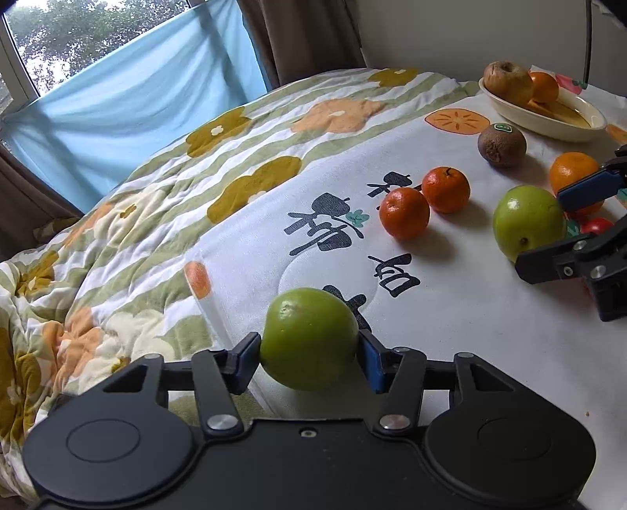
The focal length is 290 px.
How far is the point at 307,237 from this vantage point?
0.768ft

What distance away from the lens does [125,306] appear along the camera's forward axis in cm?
55.8

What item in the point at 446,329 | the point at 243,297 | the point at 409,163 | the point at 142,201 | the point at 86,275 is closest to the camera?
the point at 446,329

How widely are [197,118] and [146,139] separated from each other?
0.280 m

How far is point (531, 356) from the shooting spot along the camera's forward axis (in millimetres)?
127

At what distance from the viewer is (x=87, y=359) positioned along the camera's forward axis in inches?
19.16

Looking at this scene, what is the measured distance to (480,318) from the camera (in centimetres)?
15.3

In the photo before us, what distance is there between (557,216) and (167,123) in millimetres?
1531

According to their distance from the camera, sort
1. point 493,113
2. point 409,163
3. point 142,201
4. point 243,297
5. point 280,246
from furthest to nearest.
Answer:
point 142,201 > point 493,113 > point 409,163 > point 280,246 > point 243,297

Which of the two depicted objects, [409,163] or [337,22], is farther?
[337,22]

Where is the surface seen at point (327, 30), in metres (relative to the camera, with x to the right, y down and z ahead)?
(0.096, -1.251, 1.128)

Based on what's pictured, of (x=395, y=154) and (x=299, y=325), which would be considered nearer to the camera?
(x=299, y=325)

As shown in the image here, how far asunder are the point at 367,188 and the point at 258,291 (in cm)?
13.4

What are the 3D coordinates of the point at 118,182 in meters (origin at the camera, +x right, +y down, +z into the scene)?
(-0.961, -0.456, 1.206)

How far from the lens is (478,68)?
31.15 inches

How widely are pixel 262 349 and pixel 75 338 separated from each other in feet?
2.289

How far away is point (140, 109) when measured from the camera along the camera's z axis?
3.525 ft

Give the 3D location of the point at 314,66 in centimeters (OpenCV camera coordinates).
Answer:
(3.3, -107.1, 124.7)

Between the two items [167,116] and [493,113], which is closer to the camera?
[493,113]

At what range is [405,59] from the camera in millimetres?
1053

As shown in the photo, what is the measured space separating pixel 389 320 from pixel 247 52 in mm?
1575

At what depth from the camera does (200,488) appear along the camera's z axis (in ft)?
0.134

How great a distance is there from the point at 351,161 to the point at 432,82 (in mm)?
795
